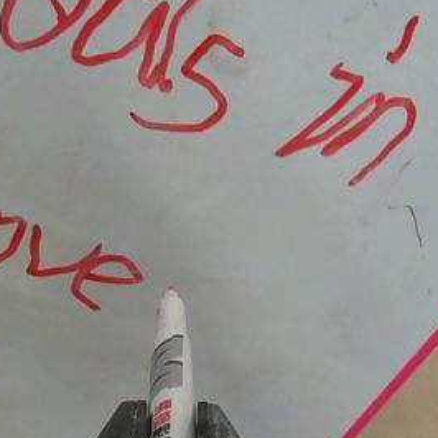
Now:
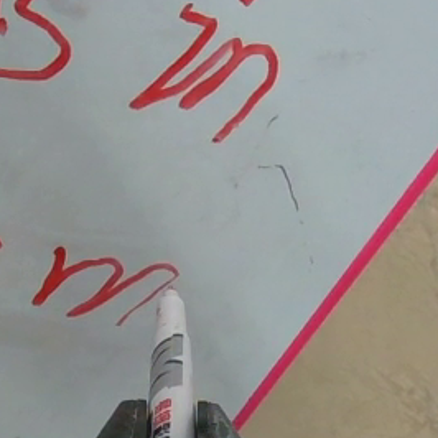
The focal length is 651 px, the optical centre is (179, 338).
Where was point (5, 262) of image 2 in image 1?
[144, 294]
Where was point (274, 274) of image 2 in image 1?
[391, 305]
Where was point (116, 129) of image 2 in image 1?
[260, 175]
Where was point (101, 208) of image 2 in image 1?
[238, 246]
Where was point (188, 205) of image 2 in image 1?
[319, 242]
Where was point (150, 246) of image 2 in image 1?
[278, 279]
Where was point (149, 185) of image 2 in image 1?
[284, 225]
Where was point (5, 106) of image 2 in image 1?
[162, 156]
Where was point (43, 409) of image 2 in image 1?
hidden
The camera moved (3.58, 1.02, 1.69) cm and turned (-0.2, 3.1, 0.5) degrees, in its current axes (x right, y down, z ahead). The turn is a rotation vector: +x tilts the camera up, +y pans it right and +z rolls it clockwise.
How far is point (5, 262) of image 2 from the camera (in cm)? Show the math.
Same point in image 1: (144, 294)
Lens distortion: small
With the camera's turn undone = (144, 294) rotated by (0.2, -3.1, -0.5) degrees = (108, 292)
Parallax in x = 108 − 5 = 103 px
Pixels from centre = 108 − 179 = -71 px
Depth = (focal length × move right − pixels from centre × move ahead) ÷ parallax = (651 × 3.58 − (-71) × 1.69) ÷ 103 = (2330.58 − (-119.99)) ÷ 103 = 2450.57 ÷ 103 = 23.8 cm
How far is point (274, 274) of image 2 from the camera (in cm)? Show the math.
Same point in image 1: (391, 305)
Lens distortion: small
With the camera's turn undone = (391, 305) rotated by (0.2, -3.1, -0.5) degrees = (352, 302)
Parallax in x = 352 − 274 = 78 px
Pixels from centre = 352 − 179 = 173 px
Depth = (focal length × move right − pixels from centre × move ahead) ÷ parallax = (651 × 3.58 − 173 × 1.69) ÷ 78 = (2330.58 − 292.37) ÷ 78 = 2038.21 ÷ 78 = 26.1 cm
